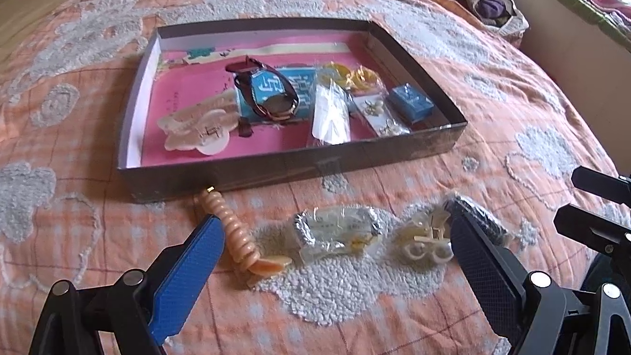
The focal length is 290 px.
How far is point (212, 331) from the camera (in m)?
0.140
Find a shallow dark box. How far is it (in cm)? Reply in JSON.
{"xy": [155, 182], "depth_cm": 17.3}
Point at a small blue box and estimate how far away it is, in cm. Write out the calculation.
Position in the image: (411, 103)
Endpoints: (395, 87), (425, 118)
Apparent span = √((425 − 395)² + (118 − 87)²) = 43 px
Actual span ≈ 4.4 cm
Distance from the camera = focal length × actual span ÷ apparent span = 290 × 4.4 ÷ 43 = 29.7 cm
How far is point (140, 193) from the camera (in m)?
0.174
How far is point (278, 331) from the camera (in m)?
0.151
